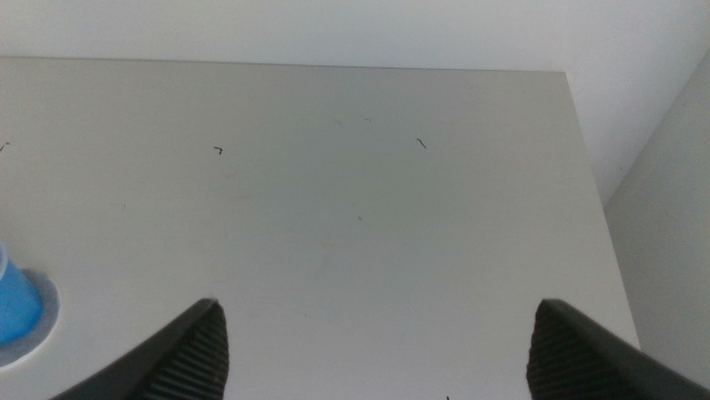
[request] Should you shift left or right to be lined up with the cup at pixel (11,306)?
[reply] left
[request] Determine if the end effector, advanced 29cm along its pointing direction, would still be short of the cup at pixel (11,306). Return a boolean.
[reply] false
